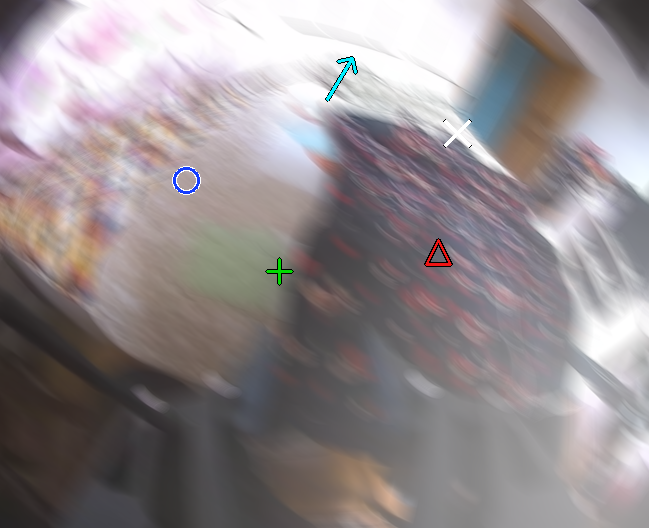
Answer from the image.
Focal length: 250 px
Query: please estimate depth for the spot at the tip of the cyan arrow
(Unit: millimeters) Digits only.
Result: 1562
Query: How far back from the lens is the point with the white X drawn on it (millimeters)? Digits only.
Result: 830
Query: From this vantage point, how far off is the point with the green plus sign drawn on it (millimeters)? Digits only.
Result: 179
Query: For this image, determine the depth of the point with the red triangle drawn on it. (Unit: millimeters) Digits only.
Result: 234
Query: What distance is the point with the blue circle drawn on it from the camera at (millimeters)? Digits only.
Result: 218
